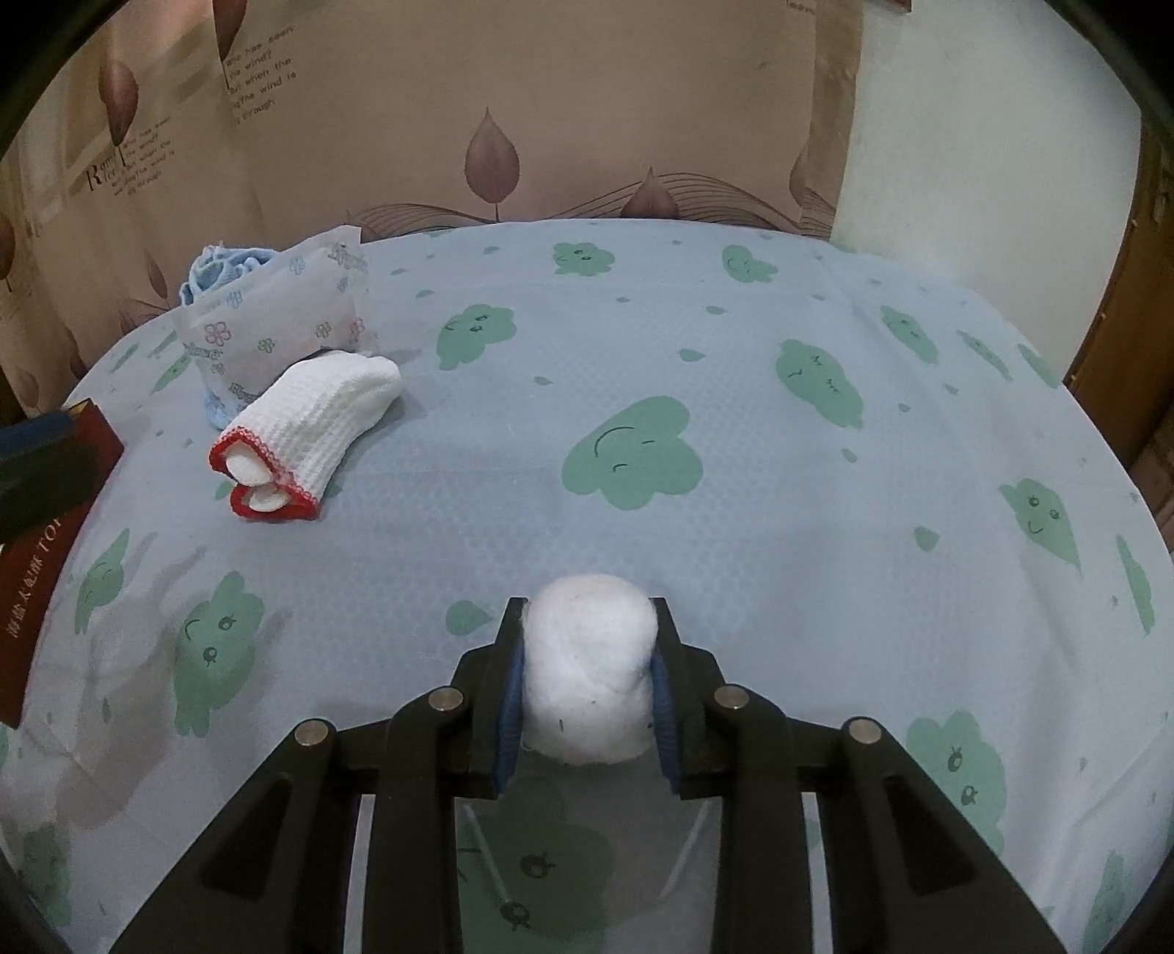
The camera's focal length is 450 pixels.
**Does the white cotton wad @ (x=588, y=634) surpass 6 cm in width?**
No.

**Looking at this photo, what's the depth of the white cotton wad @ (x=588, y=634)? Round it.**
The white cotton wad @ (x=588, y=634) sits about 9 cm away.

